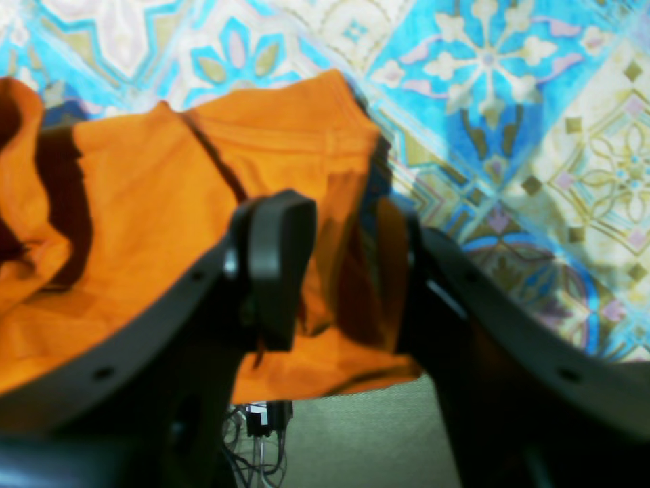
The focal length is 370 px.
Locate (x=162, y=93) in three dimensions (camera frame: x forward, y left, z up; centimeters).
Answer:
(20.0, 8.7, 8.1)

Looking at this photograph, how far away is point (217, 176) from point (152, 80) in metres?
0.07

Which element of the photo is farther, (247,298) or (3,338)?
(3,338)

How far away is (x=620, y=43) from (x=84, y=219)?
0.910 feet

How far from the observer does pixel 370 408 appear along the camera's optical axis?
3.339 feet

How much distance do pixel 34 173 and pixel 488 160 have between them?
0.22 m

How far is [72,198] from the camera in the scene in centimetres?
19.6

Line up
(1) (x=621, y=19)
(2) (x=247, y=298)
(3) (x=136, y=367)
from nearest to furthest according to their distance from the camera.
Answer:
(3) (x=136, y=367) → (2) (x=247, y=298) → (1) (x=621, y=19)

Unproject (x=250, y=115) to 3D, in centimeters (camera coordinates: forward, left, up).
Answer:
(17.4, 3.5, 6.0)

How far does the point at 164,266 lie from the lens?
0.19 m

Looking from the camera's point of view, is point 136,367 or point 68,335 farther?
point 68,335

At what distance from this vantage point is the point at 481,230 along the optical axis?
18.6 centimetres

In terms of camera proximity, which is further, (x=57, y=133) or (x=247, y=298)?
(x=57, y=133)

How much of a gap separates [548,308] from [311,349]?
0.396ft

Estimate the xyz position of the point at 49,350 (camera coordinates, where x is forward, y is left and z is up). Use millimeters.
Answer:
(211, 156, -60)

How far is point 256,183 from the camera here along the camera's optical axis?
17.6 cm

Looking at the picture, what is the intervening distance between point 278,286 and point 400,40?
15.4 centimetres

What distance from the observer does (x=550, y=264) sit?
7.19 inches

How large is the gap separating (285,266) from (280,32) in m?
0.15

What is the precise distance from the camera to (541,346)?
0.06 m

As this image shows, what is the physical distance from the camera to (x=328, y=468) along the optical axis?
104.0 cm

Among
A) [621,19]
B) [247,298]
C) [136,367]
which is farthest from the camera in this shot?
[621,19]

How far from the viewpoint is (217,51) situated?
0.19 m
